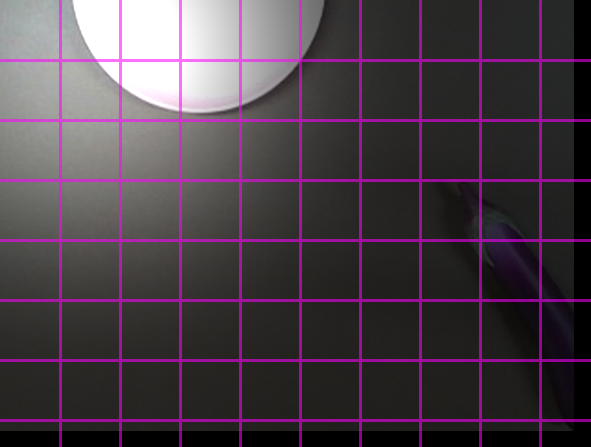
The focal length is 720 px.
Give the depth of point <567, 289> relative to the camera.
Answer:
640 millimeters
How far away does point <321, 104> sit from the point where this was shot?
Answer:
600 millimeters
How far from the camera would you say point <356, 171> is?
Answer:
613 millimeters
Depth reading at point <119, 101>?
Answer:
595 millimeters
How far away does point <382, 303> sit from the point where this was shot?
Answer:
639 millimeters
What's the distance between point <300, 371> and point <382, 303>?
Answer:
95 millimeters
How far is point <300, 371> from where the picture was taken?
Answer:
650 millimeters
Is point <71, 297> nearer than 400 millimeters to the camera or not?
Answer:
No
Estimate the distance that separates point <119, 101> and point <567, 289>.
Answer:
419 millimeters
